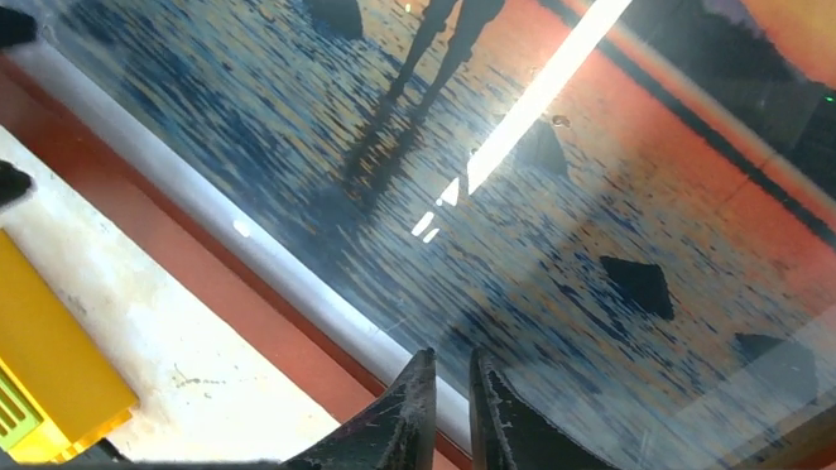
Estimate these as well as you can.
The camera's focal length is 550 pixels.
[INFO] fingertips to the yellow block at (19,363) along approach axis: 0.038 metres.
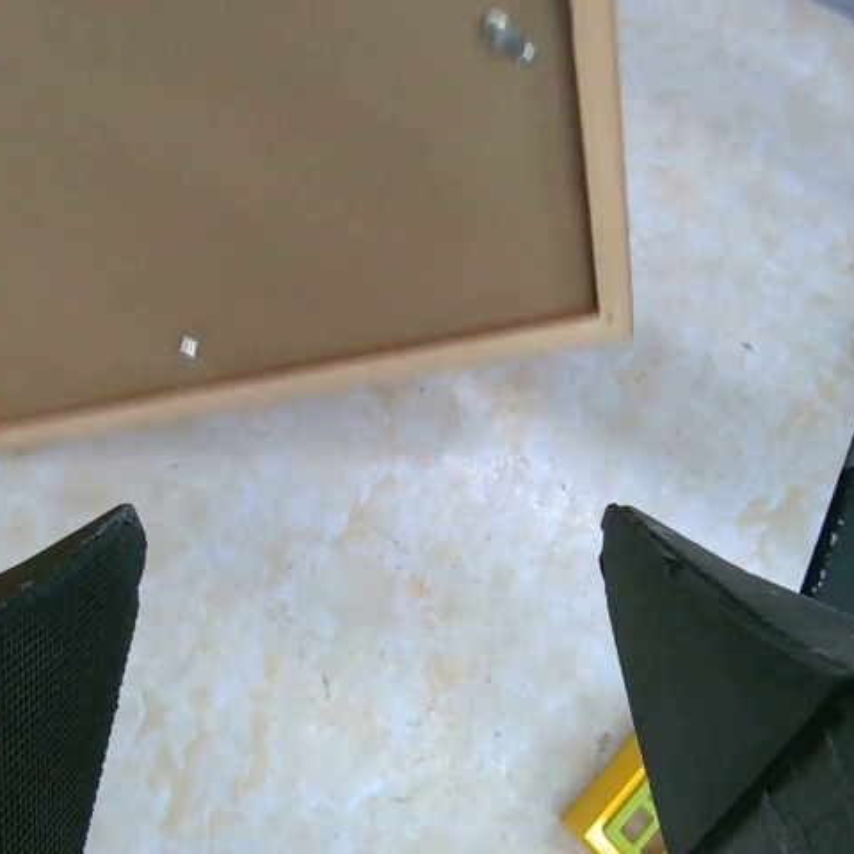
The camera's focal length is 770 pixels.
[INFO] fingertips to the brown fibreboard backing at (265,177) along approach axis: 0.205 metres.
